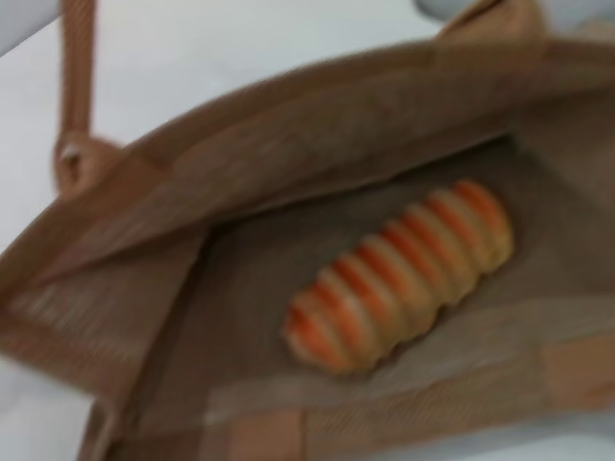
Which is closer to the camera if you compare the surface at (x=573, y=359) and the surface at (x=24, y=169)?
The surface at (x=573, y=359)
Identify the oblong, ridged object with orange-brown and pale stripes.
It looks like a bread roll or pastry, possibly a toy one.
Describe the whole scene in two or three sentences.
An open brown fabric bag with handles lies on a white surface. Inside it is a ridged, bread-like item with orange-brown and pale yellow stripes. The picture is somewhat blurry, and part of a grey object shows at the top edge.
Camera-to-bread at (x=400, y=275) range?
314 mm
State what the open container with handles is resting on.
The bag is resting on a white surface.
